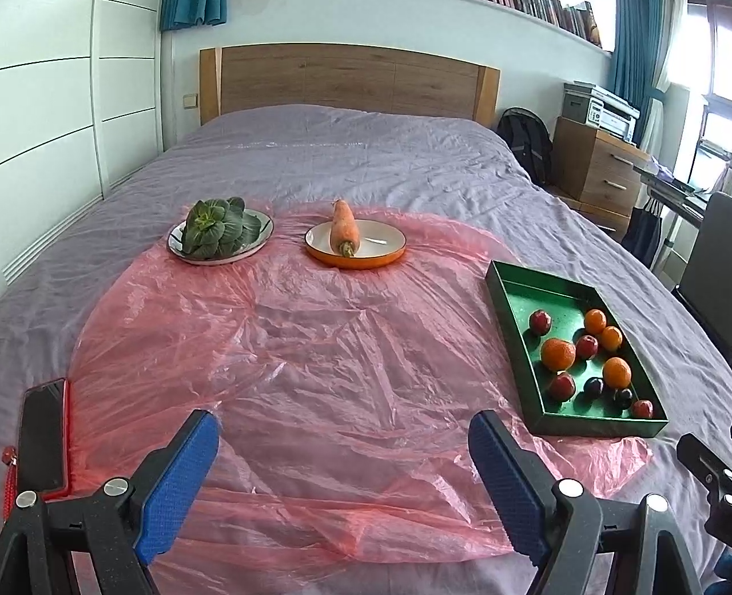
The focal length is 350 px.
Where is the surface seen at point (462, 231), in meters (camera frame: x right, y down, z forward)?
(0.178, -0.120, 0.618)

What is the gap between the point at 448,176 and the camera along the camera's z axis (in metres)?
1.057

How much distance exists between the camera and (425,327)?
15.88 inches

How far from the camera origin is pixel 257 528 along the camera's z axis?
0.213 metres

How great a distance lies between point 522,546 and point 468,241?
58.5 centimetres

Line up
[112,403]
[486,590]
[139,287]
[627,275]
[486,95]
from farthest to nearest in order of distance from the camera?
[486,95] > [627,275] > [139,287] > [112,403] > [486,590]

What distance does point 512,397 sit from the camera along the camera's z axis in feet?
1.151

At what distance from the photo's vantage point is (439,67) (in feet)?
4.972

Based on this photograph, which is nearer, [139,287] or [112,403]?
[112,403]

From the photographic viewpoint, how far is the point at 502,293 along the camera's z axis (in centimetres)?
46.5

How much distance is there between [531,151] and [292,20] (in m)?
1.417

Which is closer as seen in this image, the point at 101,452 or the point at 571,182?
the point at 101,452

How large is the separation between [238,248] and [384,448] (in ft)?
1.265

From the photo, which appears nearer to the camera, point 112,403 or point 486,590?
point 486,590

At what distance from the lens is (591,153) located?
57.64 inches

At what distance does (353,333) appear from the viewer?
1.335 feet

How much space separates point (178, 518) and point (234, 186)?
0.846 m

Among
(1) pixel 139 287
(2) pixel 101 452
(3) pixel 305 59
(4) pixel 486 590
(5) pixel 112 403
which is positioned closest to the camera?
(4) pixel 486 590

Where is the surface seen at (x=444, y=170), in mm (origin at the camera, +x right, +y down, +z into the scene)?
(264, -423, 1101)

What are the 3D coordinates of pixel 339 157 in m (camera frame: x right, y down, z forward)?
(-0.081, -0.463, 1.088)

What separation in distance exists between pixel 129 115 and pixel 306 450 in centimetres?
172.9

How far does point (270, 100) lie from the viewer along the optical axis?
1553mm

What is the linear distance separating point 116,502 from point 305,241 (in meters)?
0.544
